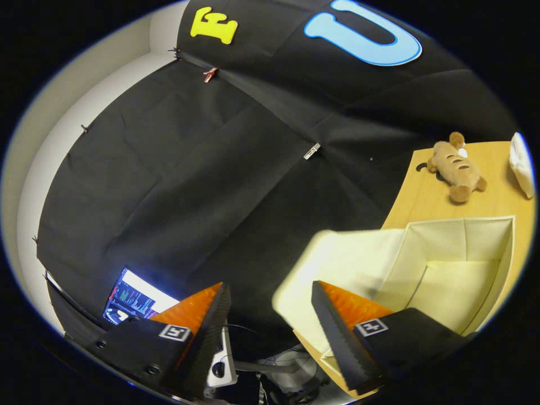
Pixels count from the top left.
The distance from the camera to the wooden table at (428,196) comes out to 14in.
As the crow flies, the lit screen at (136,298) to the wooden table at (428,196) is 47in.
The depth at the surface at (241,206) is 29in.
